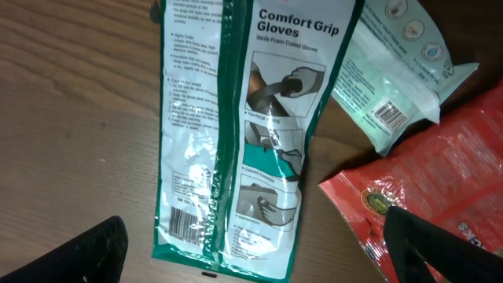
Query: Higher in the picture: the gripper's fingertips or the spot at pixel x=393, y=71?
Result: The spot at pixel x=393, y=71 is higher in the picture.
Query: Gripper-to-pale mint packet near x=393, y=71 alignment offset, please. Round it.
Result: It needs 4 inches right and 2 inches up.
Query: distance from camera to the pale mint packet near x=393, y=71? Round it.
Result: Estimated at 7 inches.
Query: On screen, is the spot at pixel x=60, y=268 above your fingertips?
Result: No.
